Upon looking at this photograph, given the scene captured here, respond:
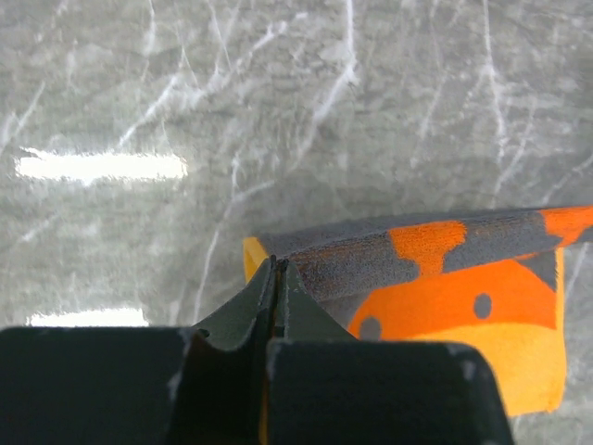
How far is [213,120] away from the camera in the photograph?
21.8cm

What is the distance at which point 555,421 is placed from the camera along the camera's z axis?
1.031 ft

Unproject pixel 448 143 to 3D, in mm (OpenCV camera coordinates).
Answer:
(111, -59, 262)

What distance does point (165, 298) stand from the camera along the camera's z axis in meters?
0.220

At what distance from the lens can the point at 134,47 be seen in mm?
203

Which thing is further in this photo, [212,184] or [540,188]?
[540,188]

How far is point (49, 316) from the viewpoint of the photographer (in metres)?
0.204

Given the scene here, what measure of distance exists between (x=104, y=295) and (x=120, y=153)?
0.083 metres

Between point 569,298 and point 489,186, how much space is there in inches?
5.11

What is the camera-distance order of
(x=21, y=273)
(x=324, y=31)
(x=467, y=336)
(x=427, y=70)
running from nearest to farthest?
(x=21, y=273), (x=324, y=31), (x=427, y=70), (x=467, y=336)

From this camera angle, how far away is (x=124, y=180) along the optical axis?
208 millimetres

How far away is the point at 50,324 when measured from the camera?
0.205 m

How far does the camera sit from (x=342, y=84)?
0.237 m

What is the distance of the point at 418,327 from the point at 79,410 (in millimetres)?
263

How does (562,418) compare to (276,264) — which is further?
(562,418)

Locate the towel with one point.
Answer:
(445, 278)

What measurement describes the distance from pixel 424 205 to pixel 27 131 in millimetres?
250

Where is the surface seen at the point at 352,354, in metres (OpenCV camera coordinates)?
(0.005, 0.012, 0.033)
